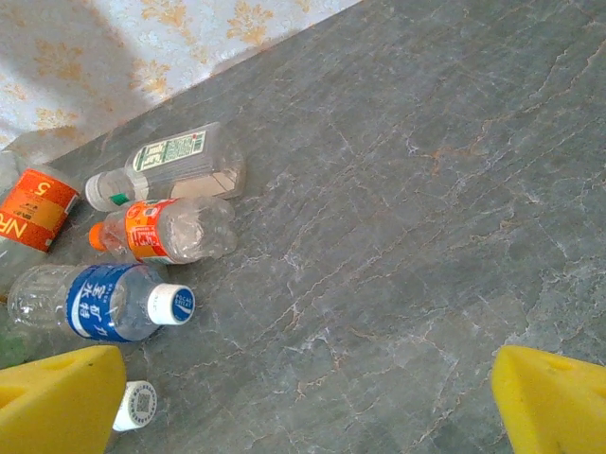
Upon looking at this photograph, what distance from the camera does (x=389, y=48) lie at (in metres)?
0.394

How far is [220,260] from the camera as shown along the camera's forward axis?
333 millimetres

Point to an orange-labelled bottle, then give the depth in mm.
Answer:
[161, 230], 298 mm

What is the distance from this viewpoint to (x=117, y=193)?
367 millimetres

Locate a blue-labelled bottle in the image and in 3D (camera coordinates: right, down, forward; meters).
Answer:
(104, 303), at (-0.149, 0.058, 0.271)

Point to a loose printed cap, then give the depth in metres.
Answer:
[133, 405], 0.245 metres

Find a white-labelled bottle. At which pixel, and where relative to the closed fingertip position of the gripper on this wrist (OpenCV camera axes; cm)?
(175, 161), offset (-11.7, -9.1, 23.4)

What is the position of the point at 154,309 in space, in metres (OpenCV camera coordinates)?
(-0.113, 0.064, 0.273)

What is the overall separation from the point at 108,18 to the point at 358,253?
0.376 m

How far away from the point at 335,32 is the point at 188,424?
1.411 ft

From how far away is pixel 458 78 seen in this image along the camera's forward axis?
343 mm

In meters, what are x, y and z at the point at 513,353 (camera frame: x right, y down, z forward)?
(0.048, 0.030, 0.086)

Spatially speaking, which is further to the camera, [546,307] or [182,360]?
[182,360]

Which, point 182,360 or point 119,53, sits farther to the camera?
point 119,53

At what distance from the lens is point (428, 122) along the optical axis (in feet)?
1.084

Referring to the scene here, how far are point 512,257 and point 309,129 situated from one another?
221 millimetres

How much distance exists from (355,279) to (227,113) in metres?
0.262

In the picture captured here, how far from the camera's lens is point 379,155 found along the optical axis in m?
0.330

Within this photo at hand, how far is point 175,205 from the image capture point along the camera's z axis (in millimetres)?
303

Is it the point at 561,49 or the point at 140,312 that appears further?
the point at 561,49

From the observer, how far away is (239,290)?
1.021ft
